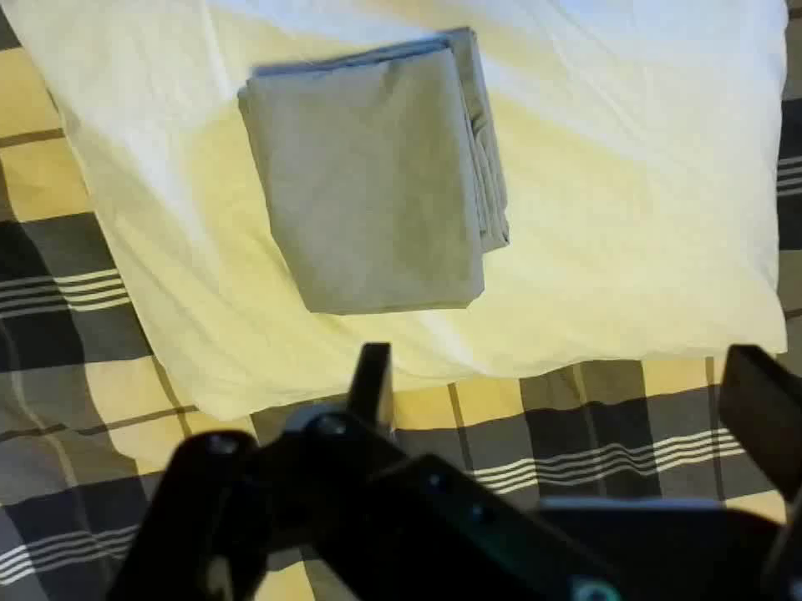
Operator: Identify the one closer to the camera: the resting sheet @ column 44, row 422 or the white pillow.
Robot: the white pillow
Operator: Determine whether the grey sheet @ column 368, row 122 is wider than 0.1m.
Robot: yes
